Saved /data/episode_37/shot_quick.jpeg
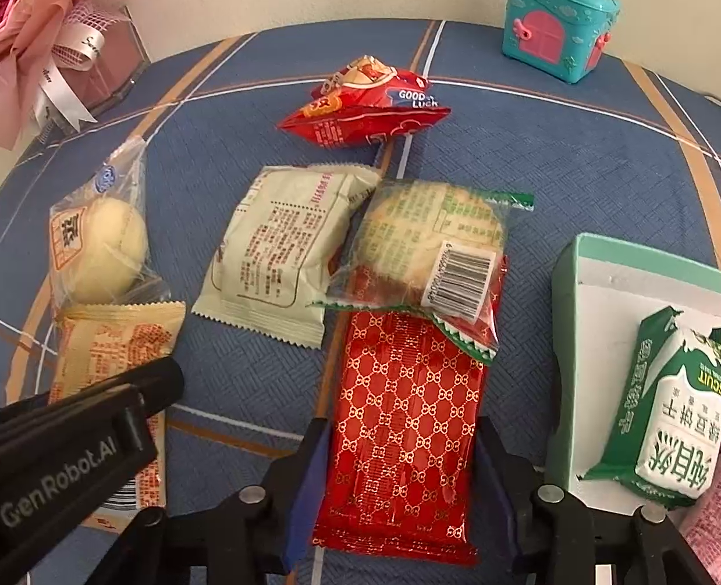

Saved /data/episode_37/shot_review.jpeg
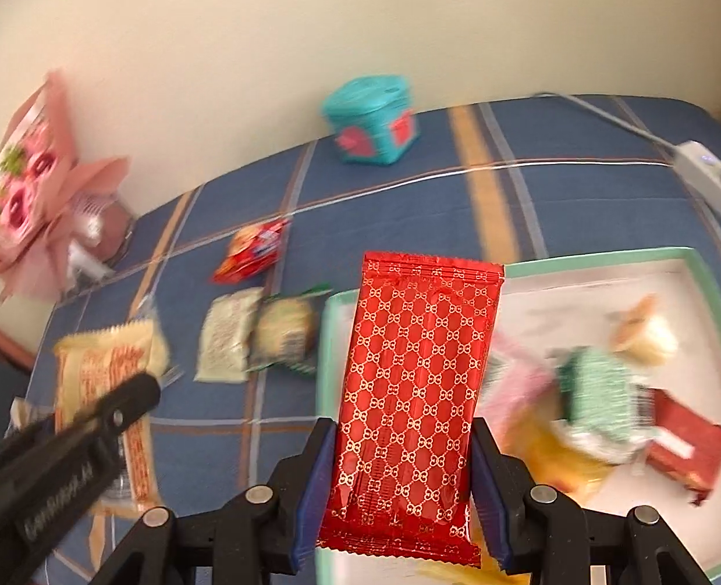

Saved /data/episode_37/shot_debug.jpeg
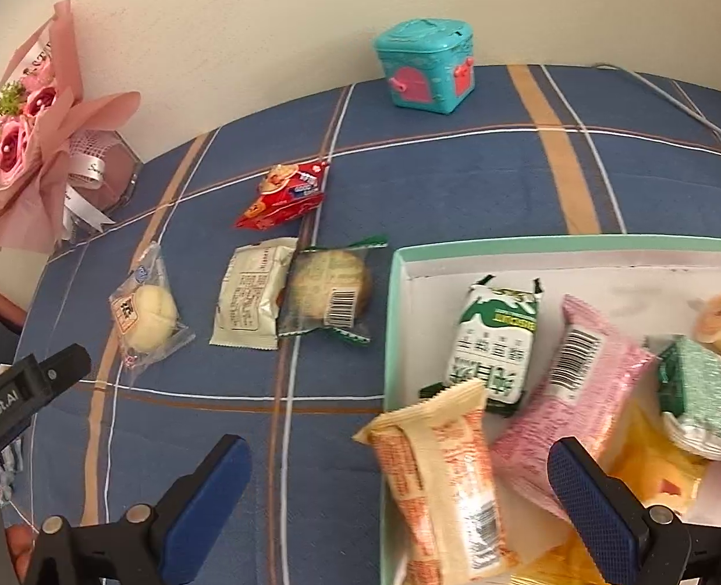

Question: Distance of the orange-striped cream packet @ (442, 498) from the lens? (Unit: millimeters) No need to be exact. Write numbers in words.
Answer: One hundred twenty-four millimetres.

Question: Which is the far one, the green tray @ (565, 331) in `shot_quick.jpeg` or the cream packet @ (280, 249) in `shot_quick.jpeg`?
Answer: The cream packet.

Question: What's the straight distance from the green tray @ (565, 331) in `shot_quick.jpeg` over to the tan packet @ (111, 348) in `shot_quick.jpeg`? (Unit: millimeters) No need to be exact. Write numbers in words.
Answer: One hundred seventy-three millimetres.

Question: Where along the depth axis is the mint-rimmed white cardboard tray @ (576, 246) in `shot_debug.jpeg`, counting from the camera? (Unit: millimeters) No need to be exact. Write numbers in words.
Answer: One hundred eighty-eight millimetres.

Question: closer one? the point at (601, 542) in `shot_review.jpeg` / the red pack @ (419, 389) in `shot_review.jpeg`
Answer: The point at (601, 542) in `shot_review.jpeg`.

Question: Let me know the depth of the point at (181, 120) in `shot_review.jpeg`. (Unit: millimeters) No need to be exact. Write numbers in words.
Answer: Four hundred forty-two millimetres.

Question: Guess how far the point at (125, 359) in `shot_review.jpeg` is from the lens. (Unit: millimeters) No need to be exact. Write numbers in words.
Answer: One hundred forty-one millimetres.

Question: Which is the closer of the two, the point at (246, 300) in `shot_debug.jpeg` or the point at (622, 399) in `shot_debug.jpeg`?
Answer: The point at (622, 399) in `shot_debug.jpeg`.

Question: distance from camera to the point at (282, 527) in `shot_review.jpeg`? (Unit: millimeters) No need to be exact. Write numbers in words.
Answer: Sixty-five millimetres.

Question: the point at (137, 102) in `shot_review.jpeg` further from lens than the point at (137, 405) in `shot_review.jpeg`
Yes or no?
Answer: Yes.

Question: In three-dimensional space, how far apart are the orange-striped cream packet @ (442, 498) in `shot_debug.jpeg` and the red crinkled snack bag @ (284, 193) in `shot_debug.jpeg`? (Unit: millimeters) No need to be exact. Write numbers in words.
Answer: Two hundred twenty-two millimetres.

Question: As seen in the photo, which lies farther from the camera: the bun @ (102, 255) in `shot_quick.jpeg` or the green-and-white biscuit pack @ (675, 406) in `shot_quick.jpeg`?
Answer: The bun.

